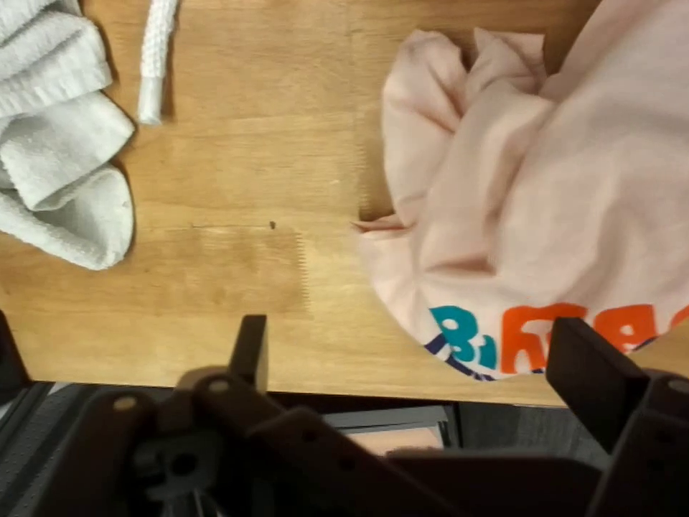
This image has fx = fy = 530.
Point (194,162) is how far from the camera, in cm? Approximately 36.8 cm
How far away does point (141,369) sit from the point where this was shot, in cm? Approximately 45.2 cm
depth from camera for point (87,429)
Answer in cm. Approximately 9.6 cm
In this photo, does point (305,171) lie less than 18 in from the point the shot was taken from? Yes
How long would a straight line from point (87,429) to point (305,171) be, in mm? Approximately 282 mm
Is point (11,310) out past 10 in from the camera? Yes
